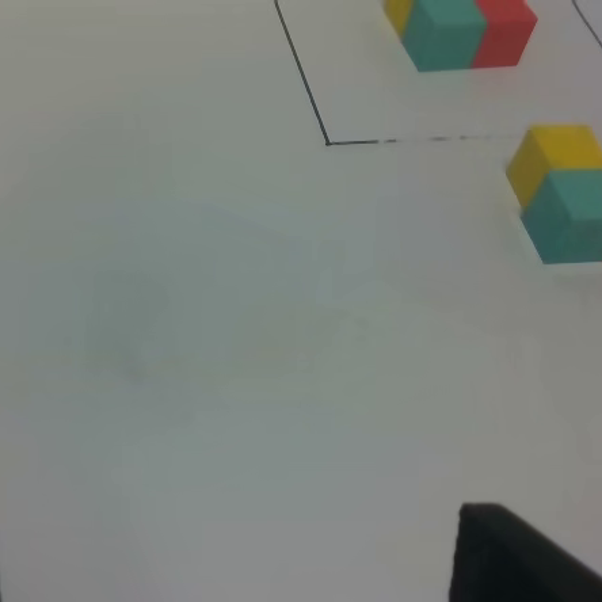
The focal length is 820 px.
Operator: How far is the yellow block @ (549, 148) beyond where the jaws currently end, along the gripper axis?
Robot: about 38.9 cm
Operator: what's the forward distance to the teal cube @ (576, 217) from the fingertips along the tool axis
Robot: about 34.2 cm
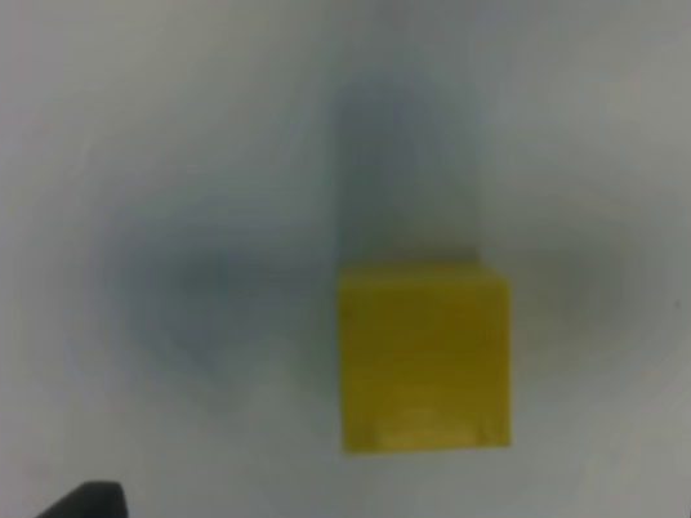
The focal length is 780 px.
Operator: How far is the yellow cube beyond where the jaws currently end, along the gripper axis?
Robot: about 5.9 cm
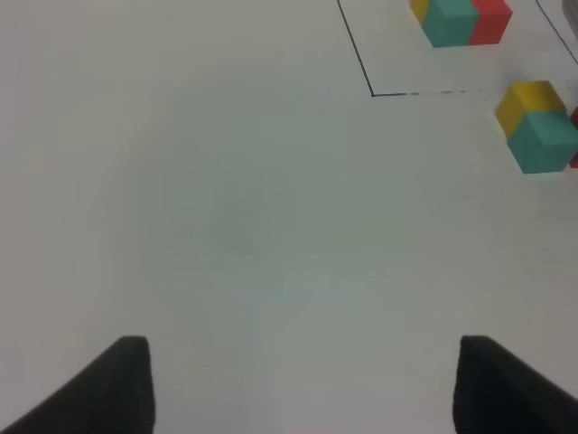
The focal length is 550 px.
Operator: How far is the teal cube @ (543, 144) beyond where the jaws currently end, along the gripper axis?
Robot: about 34.0 cm
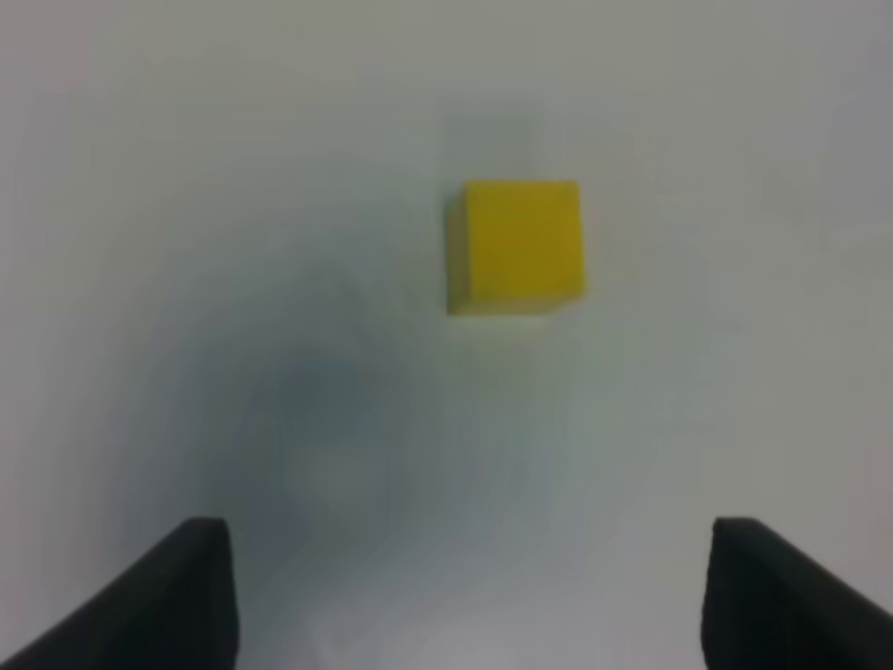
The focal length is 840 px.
Operator: How far is the yellow cube beyond where the jaws currently end, along the gripper axis?
Robot: about 16.1 cm
